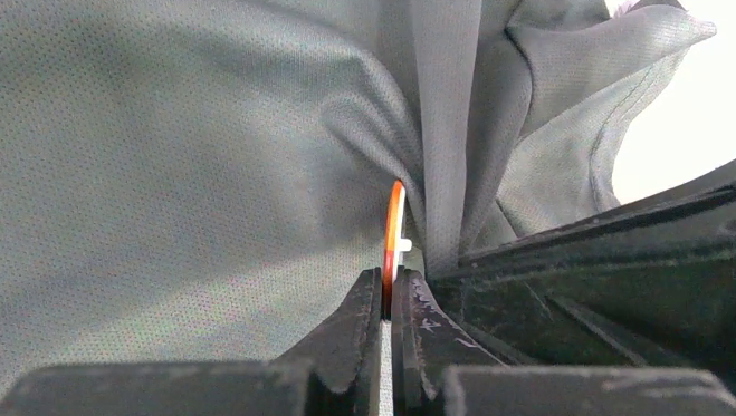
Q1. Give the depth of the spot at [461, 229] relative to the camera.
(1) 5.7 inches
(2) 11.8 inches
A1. 1

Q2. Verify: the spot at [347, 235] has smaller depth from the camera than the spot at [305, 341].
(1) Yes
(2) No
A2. 2

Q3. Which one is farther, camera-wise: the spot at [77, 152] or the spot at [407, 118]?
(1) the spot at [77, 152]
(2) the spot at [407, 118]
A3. 2

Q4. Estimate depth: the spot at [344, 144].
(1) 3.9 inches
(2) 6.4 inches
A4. 2

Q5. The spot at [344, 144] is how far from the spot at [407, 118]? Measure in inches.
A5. 0.9 inches

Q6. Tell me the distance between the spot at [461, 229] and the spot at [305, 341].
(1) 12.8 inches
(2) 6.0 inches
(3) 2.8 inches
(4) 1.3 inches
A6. 3

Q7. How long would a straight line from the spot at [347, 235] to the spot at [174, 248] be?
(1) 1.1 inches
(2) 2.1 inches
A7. 2

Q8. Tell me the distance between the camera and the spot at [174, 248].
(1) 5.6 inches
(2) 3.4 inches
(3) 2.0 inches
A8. 1

